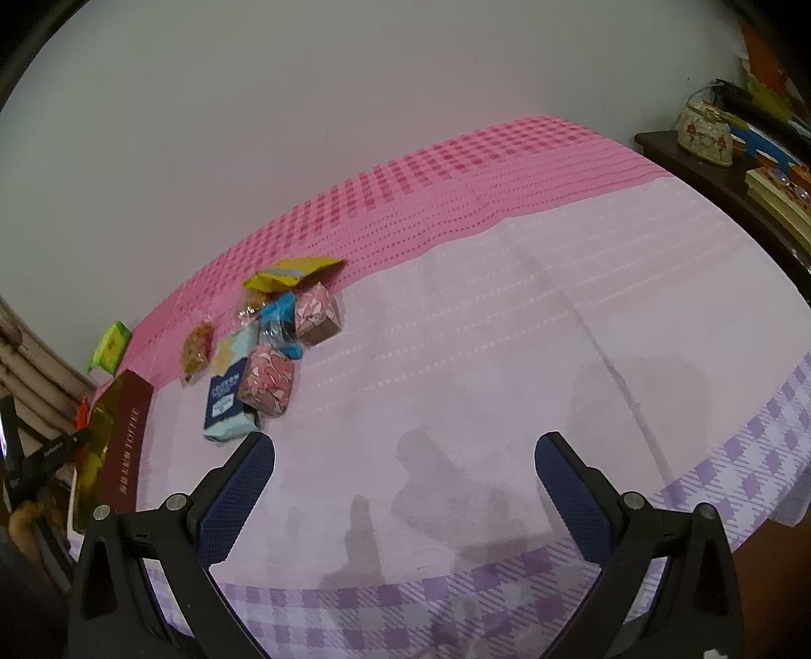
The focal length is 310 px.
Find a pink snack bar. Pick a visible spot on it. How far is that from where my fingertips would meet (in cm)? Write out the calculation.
Where the fingertips would meet: pixel (406, 430), depth ~ 12.9 cm
Pink snack bar: pixel (317, 312), depth ~ 24.3 cm
Ahead = object depth - fingertip depth = 24.3 - 12.9 = 11.4 cm
Right of the fingertips ~ -7.1 cm
Down from the fingertips ~ -6.2 cm
Straight-line distance = sqrt(ahead**2 + right**2 + down**2) = sqrt(11.4**2 + (-7.1)**2 + (-6.2)**2) = 14.8 cm
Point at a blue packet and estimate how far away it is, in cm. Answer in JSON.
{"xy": [277, 319], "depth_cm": 25.4}
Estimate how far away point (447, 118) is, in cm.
41.1
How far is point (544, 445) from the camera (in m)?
0.096
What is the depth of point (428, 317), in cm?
22.7
